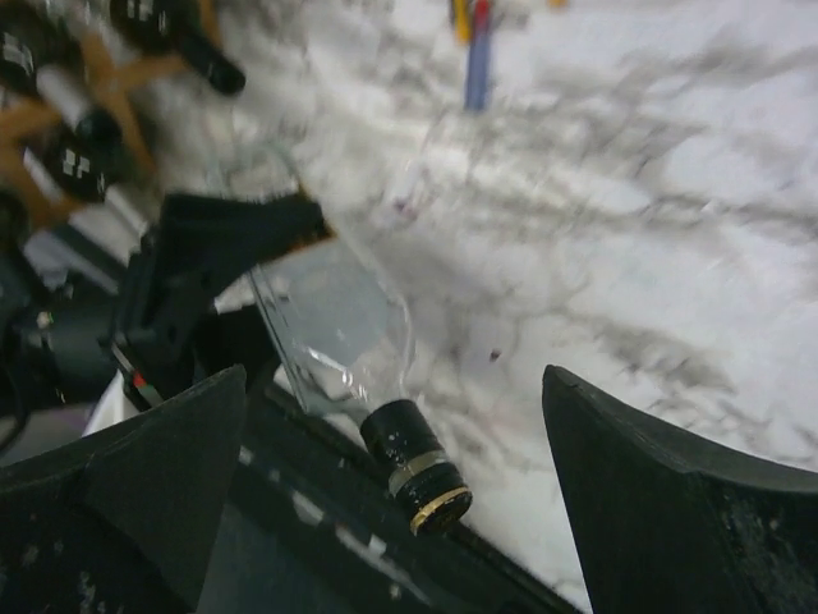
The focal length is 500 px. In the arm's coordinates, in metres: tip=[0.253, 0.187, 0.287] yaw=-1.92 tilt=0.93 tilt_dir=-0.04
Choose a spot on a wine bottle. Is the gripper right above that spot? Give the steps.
Wine bottle: at (41, 58)
Spot straight below the gripper: (538, 334)
Error right in the picture ≈ -0.332 m
Error up in the picture ≈ 0.214 m
Picture right, in the arm's axes = (cos(yaw), sin(yaw)) = (cos(-1.92), sin(-1.92)) = (-0.342, -0.940)
Picture up, in the arm's axes = (-sin(yaw), cos(yaw)) = (0.940, -0.342)
Move = error right × picture right + error up × picture up = -0.332 × (-0.342, -0.940) + 0.214 × (0.940, -0.342) = (0.315, 0.239) m
New position = tip + move = (0.253, 0.187) + (0.315, 0.239) = (0.568, 0.426) m
Distance to move = √(0.315² + 0.239²) = 0.395 m
Lined up (within 0.02 m)? 0.395 ≥ 0.02, so no
